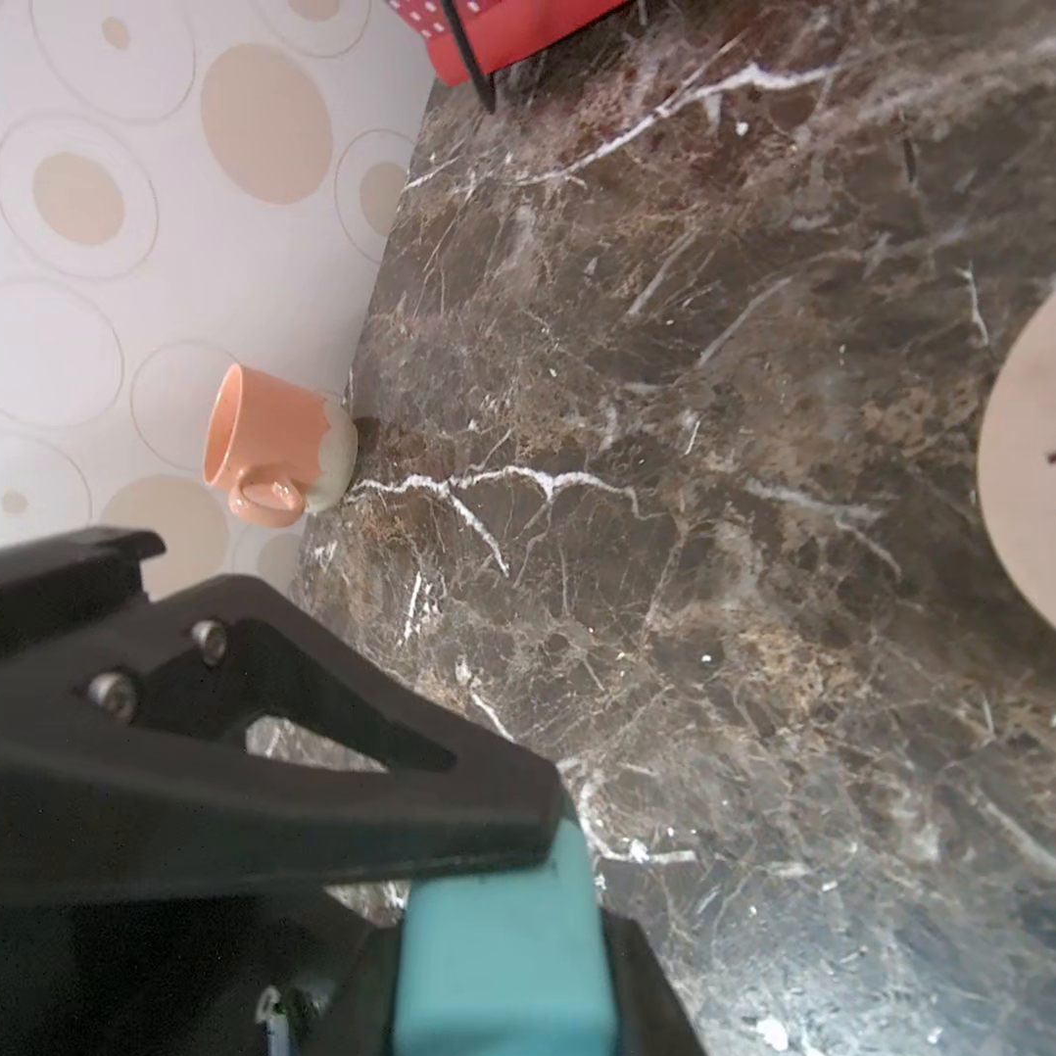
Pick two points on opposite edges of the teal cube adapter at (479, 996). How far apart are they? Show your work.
Actual size ≈ 2.5 cm
Opposite edges: (396, 996), (613, 996)
Size in the image = 613 − 396 = 217 px
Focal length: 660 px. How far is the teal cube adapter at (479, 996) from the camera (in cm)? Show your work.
Distance = focal length × actual size / size in the image = 660 × 2.5 / 217 = 7.6 cm
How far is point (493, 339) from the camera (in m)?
0.383
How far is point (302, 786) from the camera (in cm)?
8.8
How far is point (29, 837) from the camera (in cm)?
8.0
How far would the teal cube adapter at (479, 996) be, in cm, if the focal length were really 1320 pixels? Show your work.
Distance = focal length × actual size / size in the image = 1320 × 2.5 / 217 = 15.2 cm
